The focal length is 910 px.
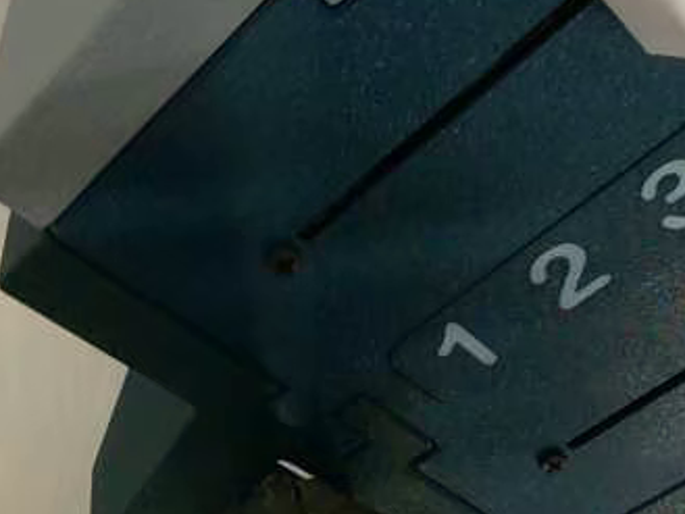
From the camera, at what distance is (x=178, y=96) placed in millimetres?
86

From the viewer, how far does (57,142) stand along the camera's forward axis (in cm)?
8.6

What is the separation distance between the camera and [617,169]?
3.93 inches

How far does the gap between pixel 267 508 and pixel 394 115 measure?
54 mm

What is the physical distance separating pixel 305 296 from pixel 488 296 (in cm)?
2.1

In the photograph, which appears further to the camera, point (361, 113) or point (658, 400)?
point (658, 400)

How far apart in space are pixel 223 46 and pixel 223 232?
0.81 inches

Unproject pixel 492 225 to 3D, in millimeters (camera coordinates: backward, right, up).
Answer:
(-101, 16, 3)

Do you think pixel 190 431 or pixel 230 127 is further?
pixel 190 431

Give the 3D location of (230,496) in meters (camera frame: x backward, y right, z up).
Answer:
(-0.121, -0.016, -0.033)

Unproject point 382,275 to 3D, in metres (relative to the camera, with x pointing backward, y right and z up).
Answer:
(-0.103, 0.004, -0.002)

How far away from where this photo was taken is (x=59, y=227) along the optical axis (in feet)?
0.302

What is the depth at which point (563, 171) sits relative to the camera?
9.9cm

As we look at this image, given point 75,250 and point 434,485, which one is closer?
point 75,250

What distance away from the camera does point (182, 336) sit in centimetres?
10.3

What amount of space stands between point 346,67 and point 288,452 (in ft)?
0.177

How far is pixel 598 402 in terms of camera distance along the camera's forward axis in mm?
121

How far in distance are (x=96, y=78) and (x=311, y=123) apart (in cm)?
2.1

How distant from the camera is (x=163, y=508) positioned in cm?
12.1

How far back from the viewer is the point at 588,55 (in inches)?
3.58
